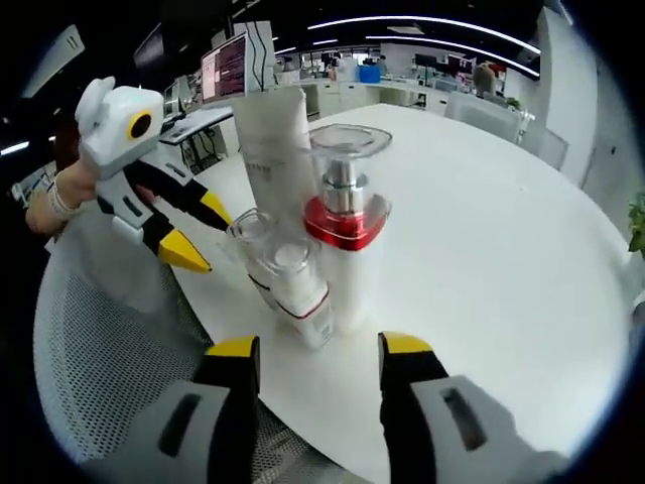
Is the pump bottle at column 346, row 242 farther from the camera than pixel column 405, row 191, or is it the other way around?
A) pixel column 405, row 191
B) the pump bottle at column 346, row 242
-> A
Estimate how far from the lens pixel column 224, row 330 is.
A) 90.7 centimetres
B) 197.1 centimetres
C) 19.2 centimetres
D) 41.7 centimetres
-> C
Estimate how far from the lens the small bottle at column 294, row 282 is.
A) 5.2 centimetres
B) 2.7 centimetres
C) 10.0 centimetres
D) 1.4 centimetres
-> C
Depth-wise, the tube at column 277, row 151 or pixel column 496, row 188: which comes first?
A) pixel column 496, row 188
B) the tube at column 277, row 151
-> B
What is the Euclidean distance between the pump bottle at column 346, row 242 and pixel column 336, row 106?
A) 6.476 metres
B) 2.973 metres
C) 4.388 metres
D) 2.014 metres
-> B
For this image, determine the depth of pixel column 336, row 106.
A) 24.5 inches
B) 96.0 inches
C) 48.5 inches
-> B
